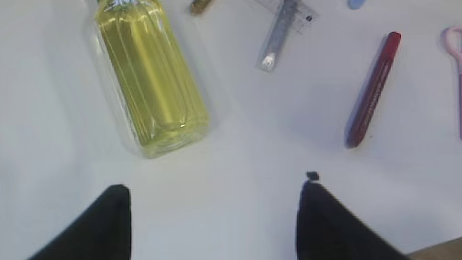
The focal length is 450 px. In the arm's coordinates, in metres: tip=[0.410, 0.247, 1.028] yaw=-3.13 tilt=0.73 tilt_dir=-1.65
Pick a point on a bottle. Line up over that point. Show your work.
Bottle: at (164, 106)
Going straight down, the gripper lands at: (181, 248)
Offset right in the picture ≈ -0.018 m
Offset up in the picture ≈ 0.103 m
Picture right, in the arm's axes = (cos(yaw), sin(yaw)) = (cos(-3.13), sin(-3.13)) = (-1.000, -0.012)
Picture up, in the arm's axes = (-sin(yaw), cos(yaw)) = (0.012, -1.000)
Move = offset right * picture right + offset up * picture up = -0.018 * (-1.000, -0.012) + 0.103 * (0.012, -1.000) = (0.019, -0.103) m
Goal = tip + move = (0.410, 0.247) + (0.019, -0.103) = (0.429, 0.144) m
Length of the move = sqrt(0.019^2 + (-0.103)^2) = 0.105 m
Lined up before the move (within 0.02 m)? 0.105 >= 0.02, so no
